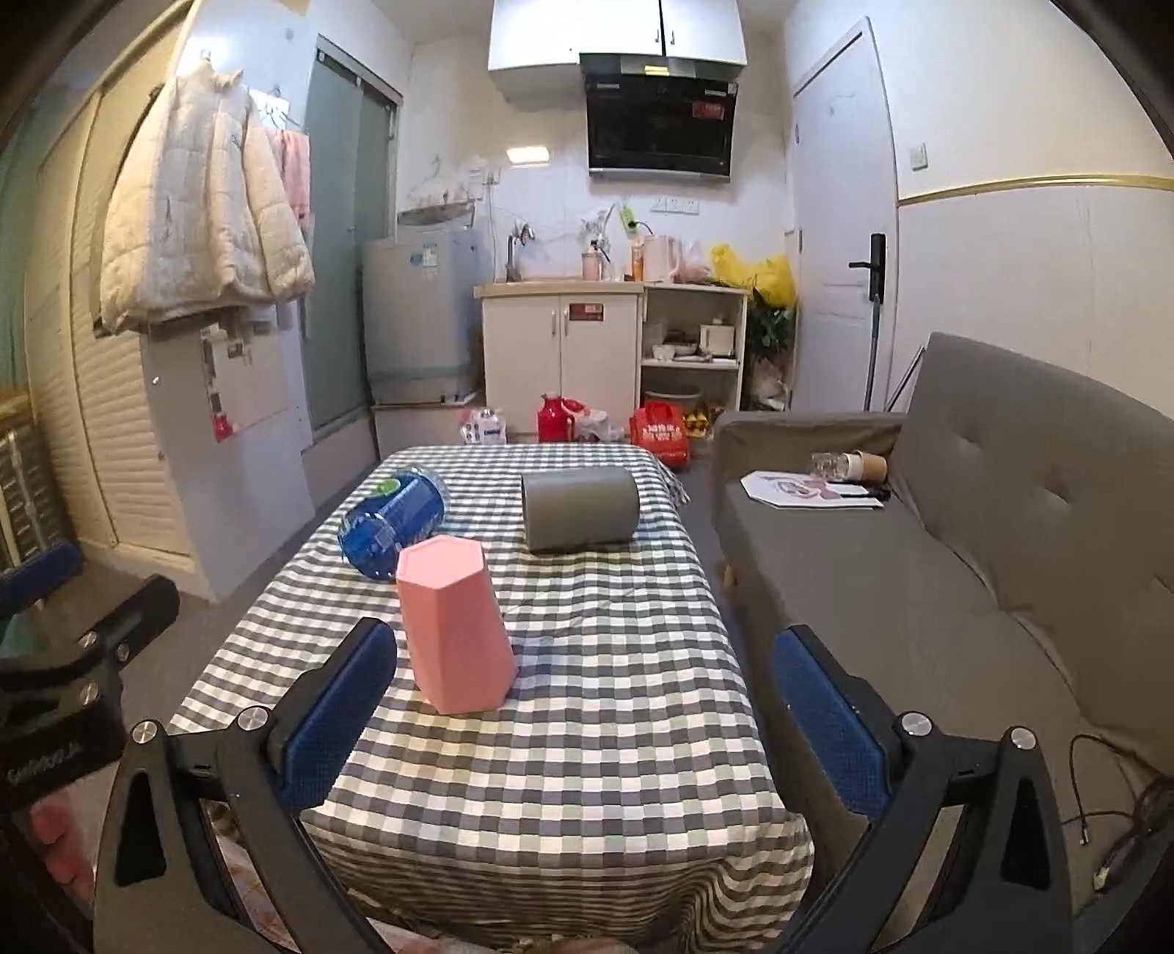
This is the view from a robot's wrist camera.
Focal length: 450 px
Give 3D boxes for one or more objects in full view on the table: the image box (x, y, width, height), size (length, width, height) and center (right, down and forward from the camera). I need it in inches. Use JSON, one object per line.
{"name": "pink hexagonal vase", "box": [396, 535, 121, 180], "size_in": [2.2, 2.0, 3.6], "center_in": [-3.0, 3.6, 9.3]}

